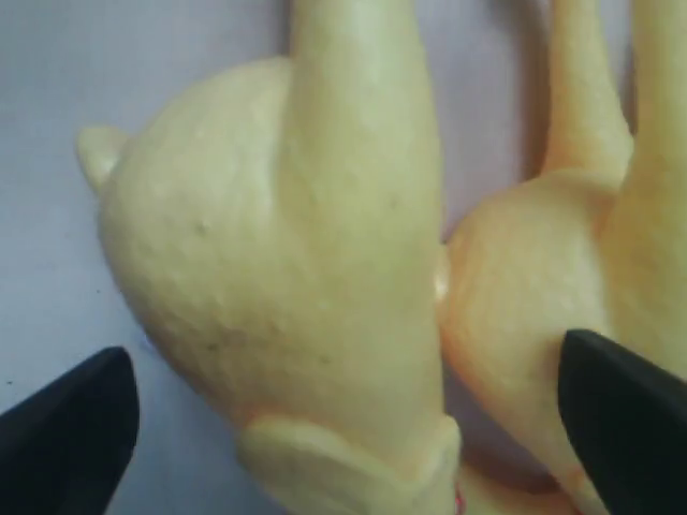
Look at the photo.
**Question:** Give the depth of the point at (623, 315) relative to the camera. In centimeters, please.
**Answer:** 12.0 centimetres

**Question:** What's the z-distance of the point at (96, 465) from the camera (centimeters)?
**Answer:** 10.3 centimetres

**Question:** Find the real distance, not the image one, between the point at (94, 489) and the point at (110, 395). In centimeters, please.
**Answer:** 1.7 centimetres

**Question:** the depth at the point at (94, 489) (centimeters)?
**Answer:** 10.2 centimetres

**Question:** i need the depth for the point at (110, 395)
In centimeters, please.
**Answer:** 10.8 centimetres

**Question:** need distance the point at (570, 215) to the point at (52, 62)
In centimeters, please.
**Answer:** 15.4 centimetres

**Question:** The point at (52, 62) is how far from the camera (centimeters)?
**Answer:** 16.1 centimetres

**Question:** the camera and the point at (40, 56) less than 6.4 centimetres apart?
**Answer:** No

